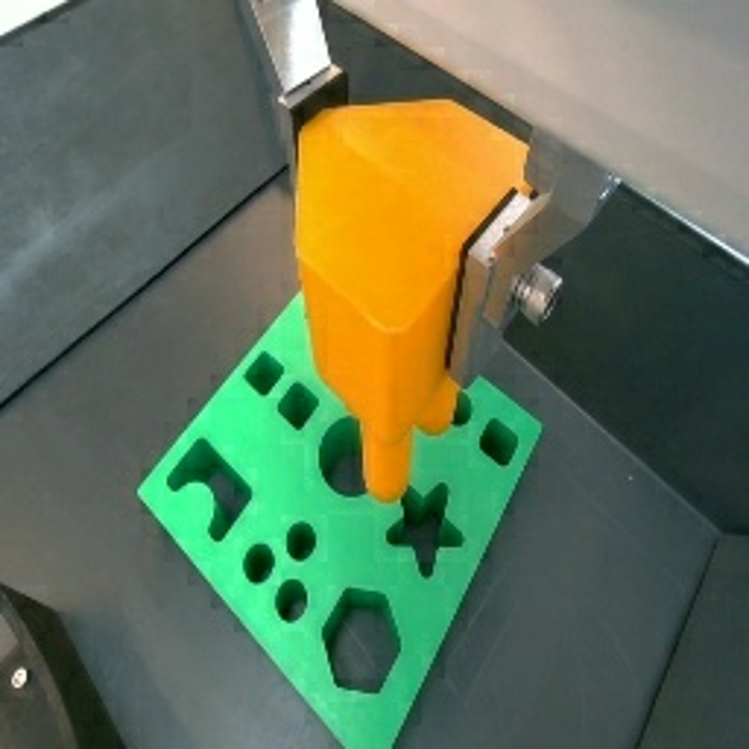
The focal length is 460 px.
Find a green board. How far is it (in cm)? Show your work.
Pixel: (261, 492)
Opposite edges: (173, 448), (466, 588)
Size in the image = sqrt((466 - 173)^2 + (588 - 448)^2) = 325 px
Real size: about 23.9 cm
Distance from the camera = focal length * real size / size in the image = 460 * 23.9 / 325 = 33.8 cm
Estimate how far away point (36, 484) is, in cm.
40.3
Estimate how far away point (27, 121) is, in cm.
41.9
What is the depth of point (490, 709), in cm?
33.2
